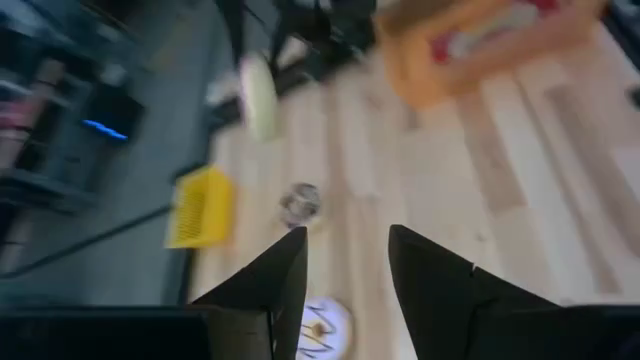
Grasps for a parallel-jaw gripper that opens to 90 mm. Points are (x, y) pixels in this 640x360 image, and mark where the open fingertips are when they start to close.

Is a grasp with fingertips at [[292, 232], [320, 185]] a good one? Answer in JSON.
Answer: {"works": true}

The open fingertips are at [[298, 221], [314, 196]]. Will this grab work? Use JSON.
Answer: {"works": false, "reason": "too_narrow"}

